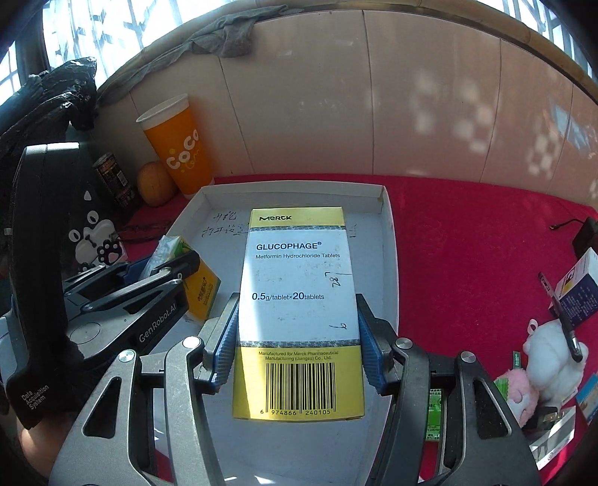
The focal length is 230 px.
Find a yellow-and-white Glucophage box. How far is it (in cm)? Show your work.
Location: (299, 299)
Edge pixels: (238, 316), (358, 313)
Size in pixels = √((358 − 238)² + (316 − 313)²) = 120 px
Actual size ≈ 5.3 cm
Depth = focal length × actual size / size in pixels = 230 × 5.3 / 120 = 10.2 cm
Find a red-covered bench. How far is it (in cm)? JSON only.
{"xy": [467, 262], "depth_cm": 20.5}
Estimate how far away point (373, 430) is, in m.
0.115
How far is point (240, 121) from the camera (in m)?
0.307
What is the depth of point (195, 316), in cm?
18.6
